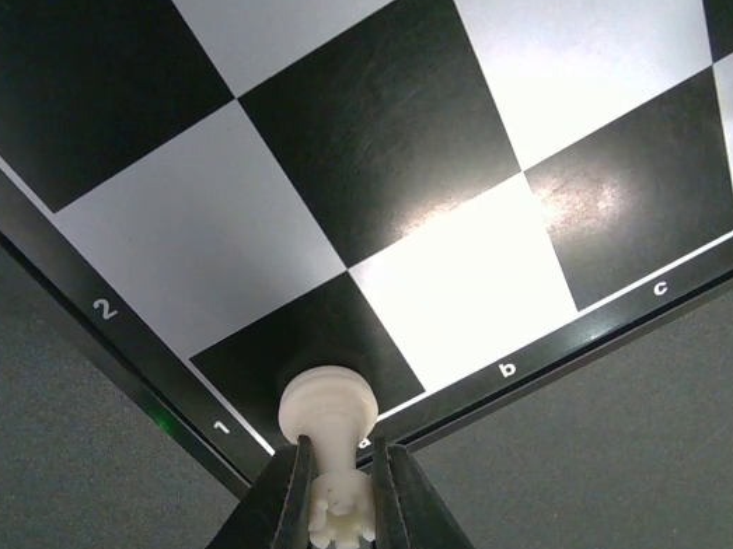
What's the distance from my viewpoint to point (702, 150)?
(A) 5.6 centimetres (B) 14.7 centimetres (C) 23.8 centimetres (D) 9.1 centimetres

D

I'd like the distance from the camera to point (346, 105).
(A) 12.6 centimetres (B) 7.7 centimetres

B

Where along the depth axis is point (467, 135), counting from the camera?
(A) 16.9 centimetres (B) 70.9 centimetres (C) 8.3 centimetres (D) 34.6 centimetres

C

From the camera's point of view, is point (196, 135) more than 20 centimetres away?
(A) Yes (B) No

B

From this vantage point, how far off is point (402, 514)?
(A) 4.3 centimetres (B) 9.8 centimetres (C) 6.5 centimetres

C

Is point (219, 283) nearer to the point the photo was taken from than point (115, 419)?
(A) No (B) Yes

B

